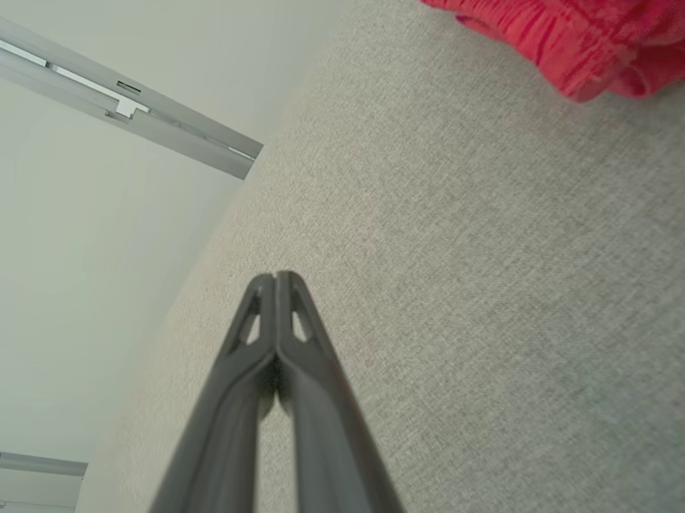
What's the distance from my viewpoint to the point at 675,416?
about 12.0 cm
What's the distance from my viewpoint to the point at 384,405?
about 18.3 cm
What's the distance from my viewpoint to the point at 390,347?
about 18.8 cm
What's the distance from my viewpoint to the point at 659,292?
about 12.9 cm
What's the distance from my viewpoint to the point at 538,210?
about 16.0 cm
